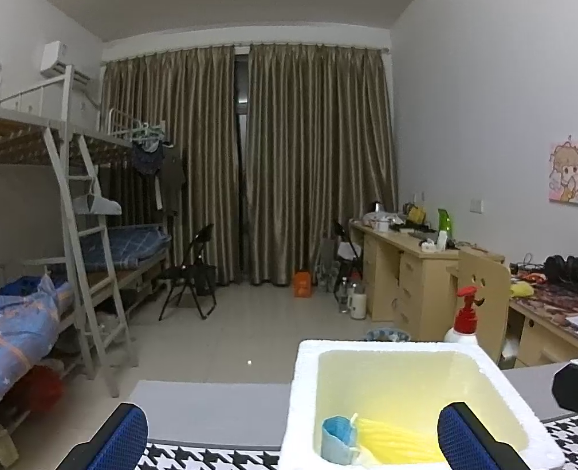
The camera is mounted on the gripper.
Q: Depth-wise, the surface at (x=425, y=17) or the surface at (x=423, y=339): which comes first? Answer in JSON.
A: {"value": "surface at (x=423, y=339)"}
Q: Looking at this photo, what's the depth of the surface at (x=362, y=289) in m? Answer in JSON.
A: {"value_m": 2.98}
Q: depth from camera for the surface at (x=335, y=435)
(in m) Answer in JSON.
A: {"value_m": 0.25}
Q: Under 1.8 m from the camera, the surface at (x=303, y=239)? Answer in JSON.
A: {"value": false}
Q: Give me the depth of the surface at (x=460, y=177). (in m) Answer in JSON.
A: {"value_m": 2.42}
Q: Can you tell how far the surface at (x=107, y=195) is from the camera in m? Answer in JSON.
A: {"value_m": 3.74}
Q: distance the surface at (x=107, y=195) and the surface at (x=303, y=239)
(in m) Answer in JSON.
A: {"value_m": 2.33}
